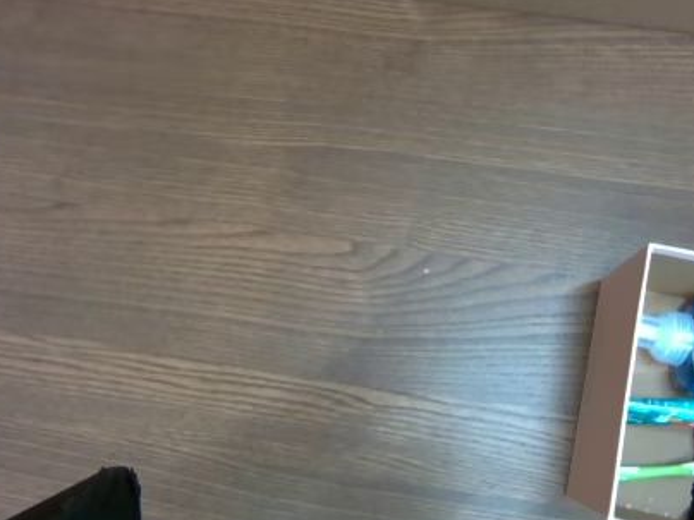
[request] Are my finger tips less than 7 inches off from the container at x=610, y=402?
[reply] No
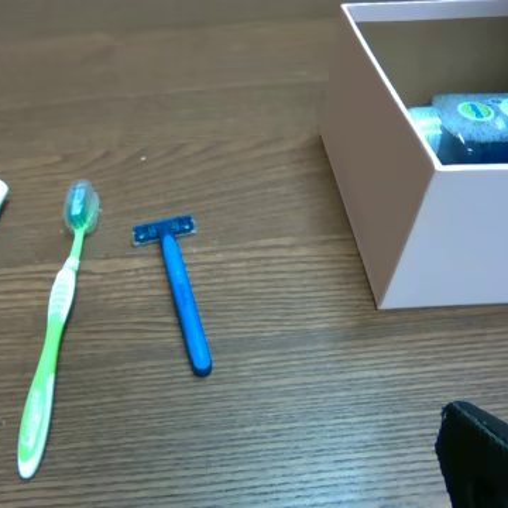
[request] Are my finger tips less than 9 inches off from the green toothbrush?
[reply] Yes
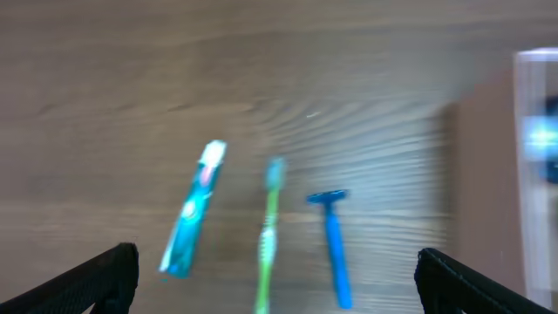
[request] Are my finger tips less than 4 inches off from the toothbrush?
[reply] No
